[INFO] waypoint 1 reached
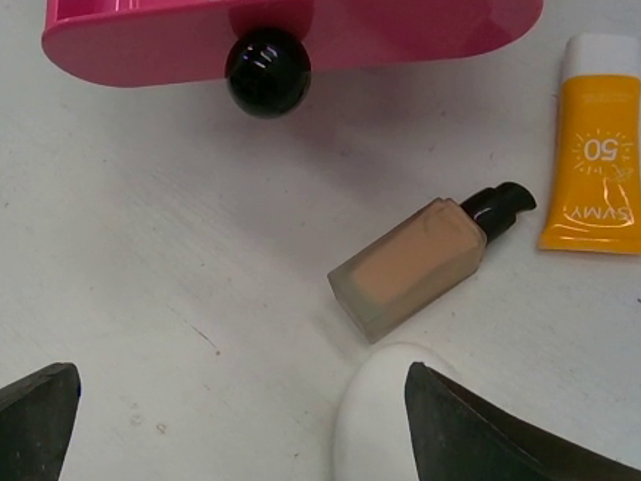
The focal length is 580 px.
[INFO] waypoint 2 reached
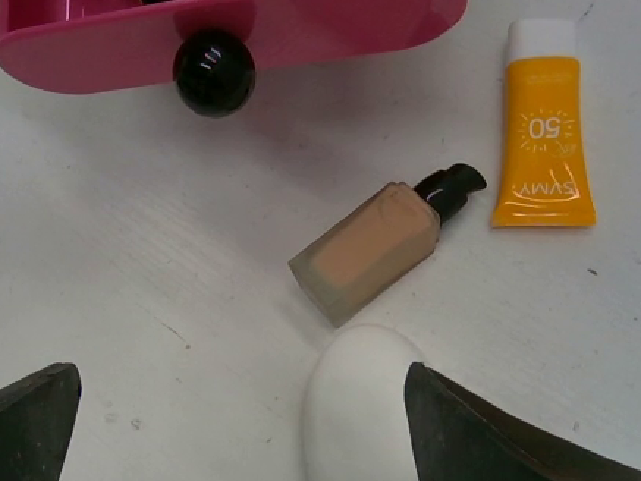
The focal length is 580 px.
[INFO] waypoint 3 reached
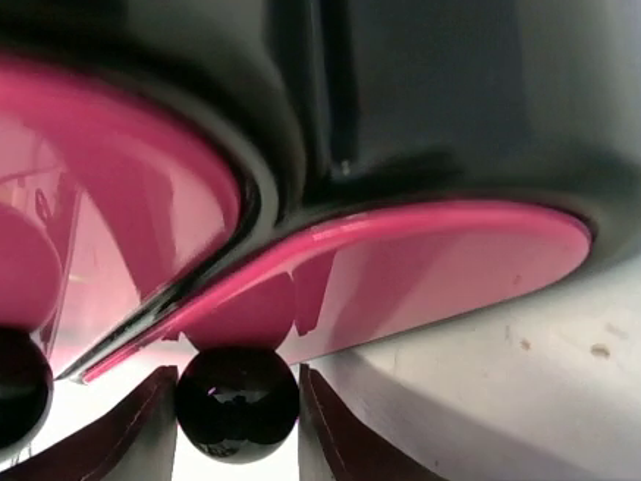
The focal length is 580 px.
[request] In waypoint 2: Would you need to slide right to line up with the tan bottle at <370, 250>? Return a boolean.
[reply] True
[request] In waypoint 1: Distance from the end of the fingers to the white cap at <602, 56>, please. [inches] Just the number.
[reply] 10.3
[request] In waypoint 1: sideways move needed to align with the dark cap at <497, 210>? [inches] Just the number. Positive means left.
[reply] -4.4
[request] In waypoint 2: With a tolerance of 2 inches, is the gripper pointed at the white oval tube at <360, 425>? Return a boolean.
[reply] False
